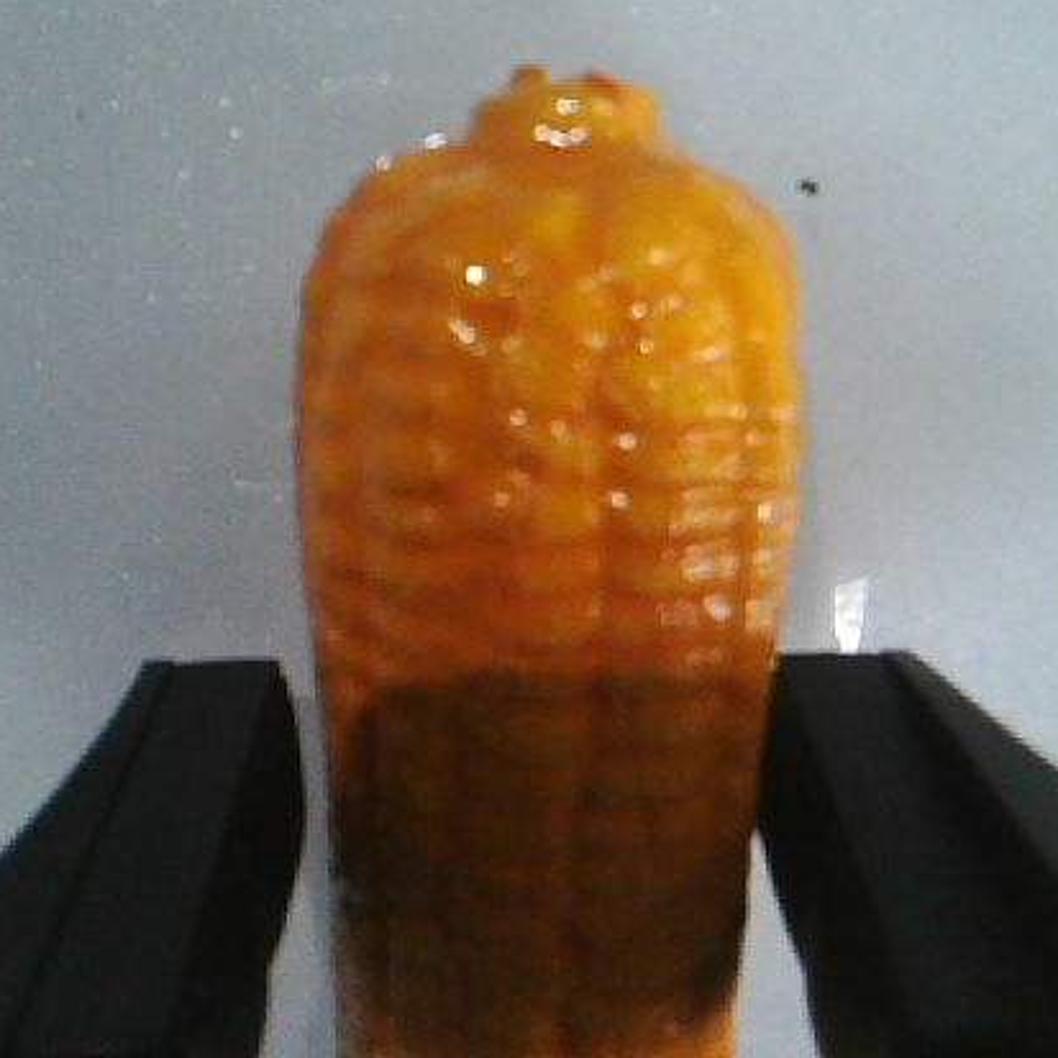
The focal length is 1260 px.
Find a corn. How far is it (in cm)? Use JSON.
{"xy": [552, 498], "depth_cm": 9.0}
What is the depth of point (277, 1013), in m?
0.146
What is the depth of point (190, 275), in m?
0.130
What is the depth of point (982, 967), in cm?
7.9
